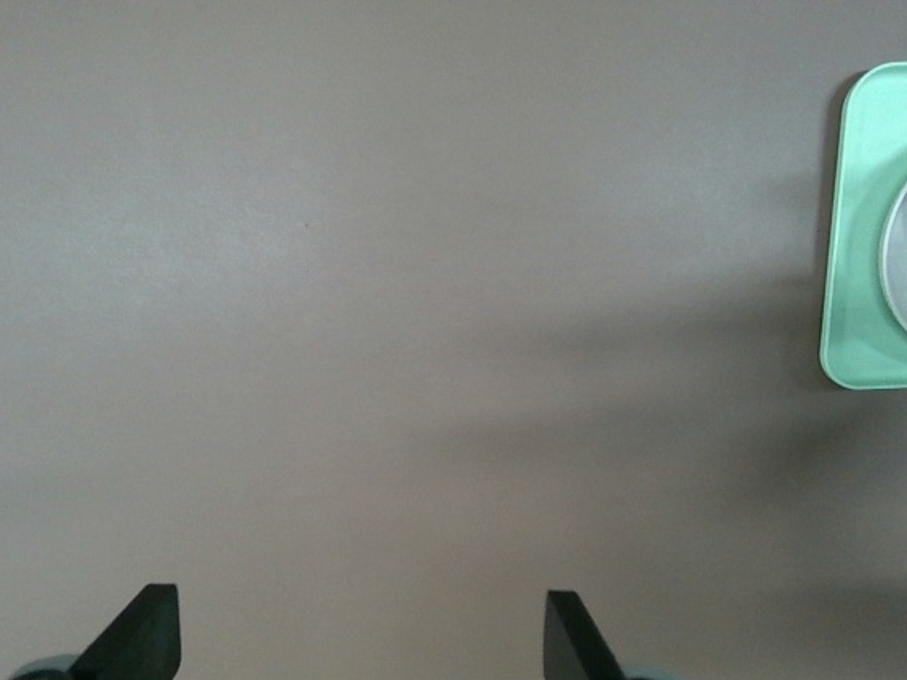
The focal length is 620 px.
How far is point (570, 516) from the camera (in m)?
0.558
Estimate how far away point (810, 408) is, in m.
0.546
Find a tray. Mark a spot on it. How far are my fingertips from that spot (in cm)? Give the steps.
Where the fingertips would meet: at (362, 625), depth ≈ 16.4 cm
Tray: at (864, 343), depth ≈ 53.2 cm
Forward = object depth - fingertip depth = 53.2 - 16.4 = 36.8 cm
Right of the fingertips ≈ 41.1 cm
Down from the fingertips ≈ -10.4 cm
Distance = √(forward² + right² + down²) = √(36.8² + 41.1² + (-10.4)²) = 56.1 cm
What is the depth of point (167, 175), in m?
0.507
